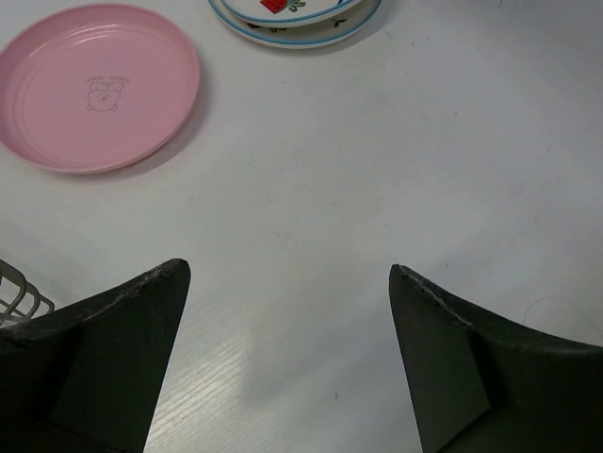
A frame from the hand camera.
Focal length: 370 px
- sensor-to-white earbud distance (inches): not in frame
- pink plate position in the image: (x=94, y=86)
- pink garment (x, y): not found
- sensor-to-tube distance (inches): can't see any tube
